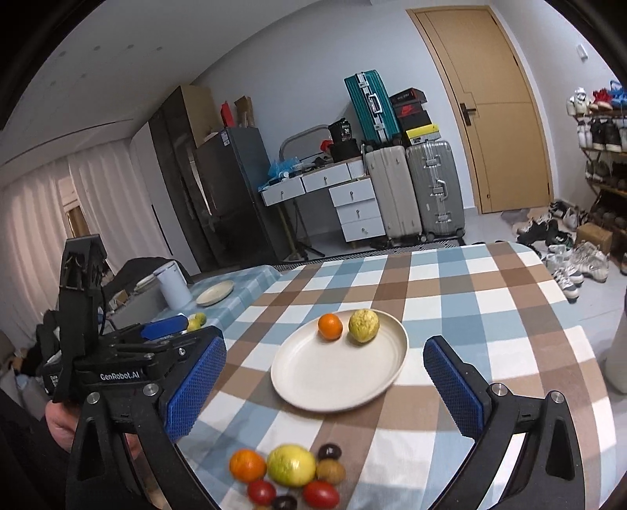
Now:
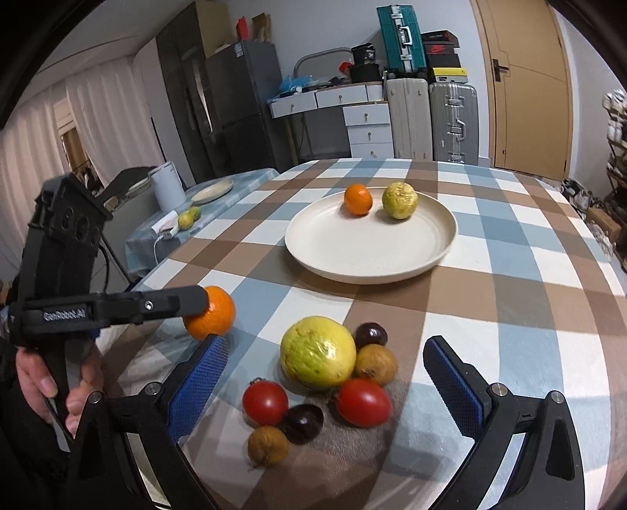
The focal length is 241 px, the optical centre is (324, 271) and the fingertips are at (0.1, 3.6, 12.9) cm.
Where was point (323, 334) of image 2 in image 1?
[289, 458]
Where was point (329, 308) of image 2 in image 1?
[305, 429]
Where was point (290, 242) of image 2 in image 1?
[275, 378]
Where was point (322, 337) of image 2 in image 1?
[289, 459]
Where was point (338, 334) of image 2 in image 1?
[301, 456]
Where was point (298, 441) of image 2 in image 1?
out of view
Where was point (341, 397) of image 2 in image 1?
[305, 493]
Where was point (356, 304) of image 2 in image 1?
[323, 425]
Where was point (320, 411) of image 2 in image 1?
[295, 500]
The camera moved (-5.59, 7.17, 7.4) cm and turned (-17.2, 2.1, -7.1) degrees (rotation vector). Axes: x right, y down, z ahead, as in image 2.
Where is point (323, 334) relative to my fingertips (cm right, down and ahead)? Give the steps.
In image 1: (289, 458)
Lens distortion: too large to triangulate
Estimated depth ~ 13.9 cm
Right of the camera ~ -0.1 cm
Down from the camera ~ 3.8 cm
Offset = (right, down, depth) - fingertips = (-0.1, 3.8, 13.9) - (0.1, 3.6, 12.9) = (-0.2, 0.2, 1.0) cm
Between the fingers? maybe
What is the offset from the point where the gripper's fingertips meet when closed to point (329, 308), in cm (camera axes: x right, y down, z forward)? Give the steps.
In image 1: (305, 429)
Lens distortion: too large to triangulate
Estimated depth ~ 21.5 cm
Right of the camera = (x - centre x) * depth / focal length = (329 - 324) * 21.5 / 241 = 0.4 cm
Down from the camera = (y - centre y) * depth / focal length = (308 - 271) * 21.5 / 241 = 3.3 cm
Offset = (right, down, depth) - fingertips = (0.4, 3.3, 21.5) - (0.1, 3.6, 12.9) = (0.3, -0.3, 8.6) cm
Between the fingers? no
